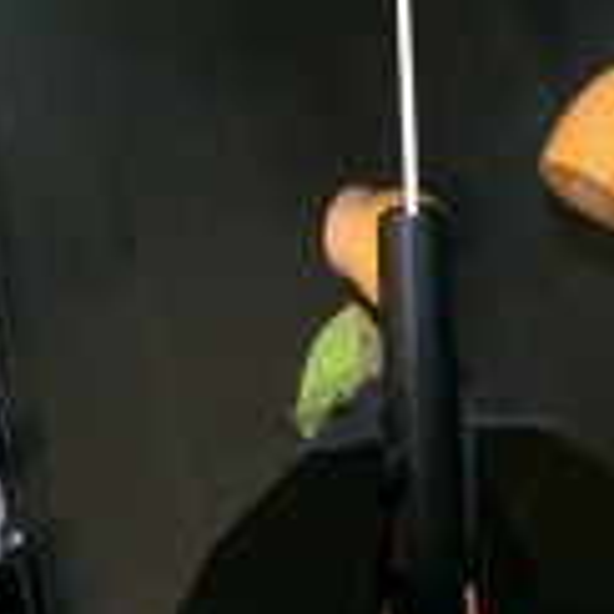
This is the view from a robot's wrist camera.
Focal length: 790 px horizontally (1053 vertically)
Tell me the distance from the viewpoint to pixel (x=284, y=67). Give it in mm. A rough figure will do. 349
what's the real distance pixel (x=284, y=67) to pixel (x=510, y=349)
Give it in mm. A rough figure will do. 137
I need to know which is nearer the camera, pixel (x=510, y=349) or pixel (x=455, y=525). pixel (x=455, y=525)
Need depth of pixel (x=606, y=223) from the camera. Give it in mm. A rough figure will do. 271
Compute the depth of pixel (x=611, y=425) in camera coordinates. Give it in mm. A rough figure will do. 273
Between pixel (x=420, y=495) and pixel (x=571, y=22), which is at greater depth? pixel (x=571, y=22)
How far is pixel (x=455, y=525) to pixel (x=611, y=425), in mm? A rough figure will do. 179
